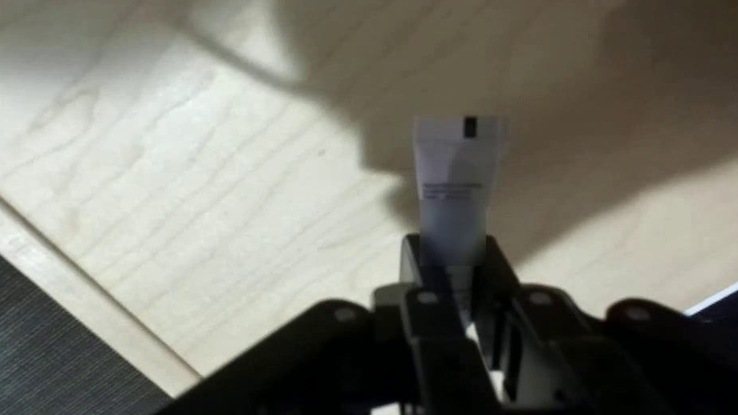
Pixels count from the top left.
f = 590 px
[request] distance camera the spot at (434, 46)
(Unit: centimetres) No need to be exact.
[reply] roughly 23 cm
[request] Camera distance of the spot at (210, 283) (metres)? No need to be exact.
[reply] roughly 0.27 m
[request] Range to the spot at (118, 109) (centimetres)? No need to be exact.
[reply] roughly 23 cm
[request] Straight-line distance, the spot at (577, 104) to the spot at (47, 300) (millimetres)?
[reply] roughly 1095 mm
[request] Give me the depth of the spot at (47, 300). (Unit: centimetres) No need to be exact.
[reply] roughly 108 cm
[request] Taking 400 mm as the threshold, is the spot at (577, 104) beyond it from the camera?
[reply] no
